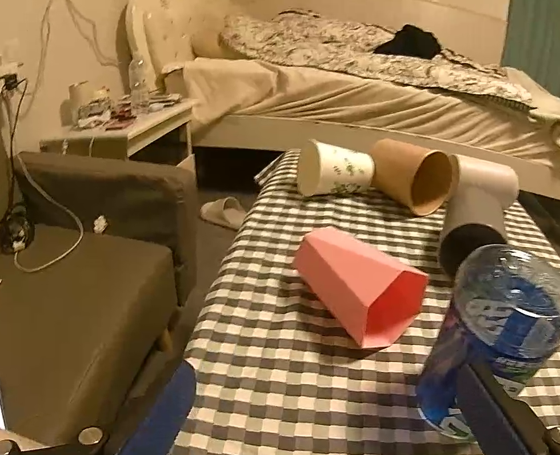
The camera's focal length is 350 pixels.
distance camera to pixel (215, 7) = 179 cm.
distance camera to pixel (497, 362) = 13 cm.
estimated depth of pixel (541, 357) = 12 cm.
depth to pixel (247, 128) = 136 cm.
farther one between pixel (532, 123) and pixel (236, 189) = Pixel (236, 189).
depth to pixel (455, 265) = 30 cm.
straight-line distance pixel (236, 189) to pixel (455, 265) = 135 cm.
